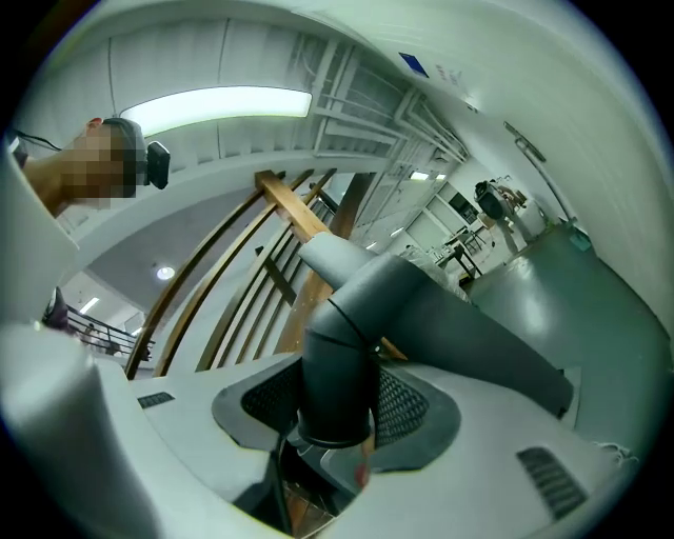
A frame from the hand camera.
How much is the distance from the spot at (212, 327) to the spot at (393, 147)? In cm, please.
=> Approx. 350.3 centimetres
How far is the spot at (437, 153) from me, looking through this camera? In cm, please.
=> Approx. 307.1 centimetres
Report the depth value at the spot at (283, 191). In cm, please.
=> Approx. 107.5 centimetres
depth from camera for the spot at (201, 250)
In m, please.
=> Approx. 0.715 metres
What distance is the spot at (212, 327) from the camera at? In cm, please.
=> Approx. 163.6 centimetres
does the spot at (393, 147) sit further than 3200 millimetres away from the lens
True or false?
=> False
